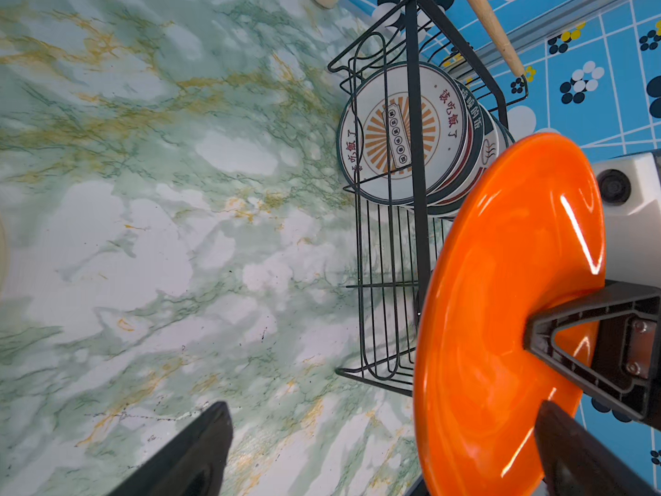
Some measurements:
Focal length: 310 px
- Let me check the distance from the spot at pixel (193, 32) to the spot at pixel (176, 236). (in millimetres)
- ~190 mm
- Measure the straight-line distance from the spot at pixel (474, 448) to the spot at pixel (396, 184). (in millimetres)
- ~320 mm
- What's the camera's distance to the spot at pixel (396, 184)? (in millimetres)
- ~407 mm
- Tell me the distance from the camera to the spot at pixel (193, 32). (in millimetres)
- ~326 mm
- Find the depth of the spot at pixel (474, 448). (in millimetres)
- ~135 mm
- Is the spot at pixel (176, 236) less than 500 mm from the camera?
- yes
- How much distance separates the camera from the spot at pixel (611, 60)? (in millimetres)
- ~530 mm
